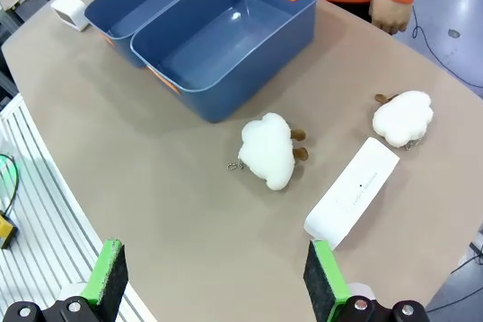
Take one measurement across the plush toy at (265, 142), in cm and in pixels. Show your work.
True size ≈ 8.7 cm
Endpoints: (245, 127), (294, 165)
Apparent size = √((294 - 245)² + (165 - 127)²) = 62 px
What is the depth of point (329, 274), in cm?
10.9
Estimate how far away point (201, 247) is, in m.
0.432
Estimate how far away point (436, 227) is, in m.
0.353
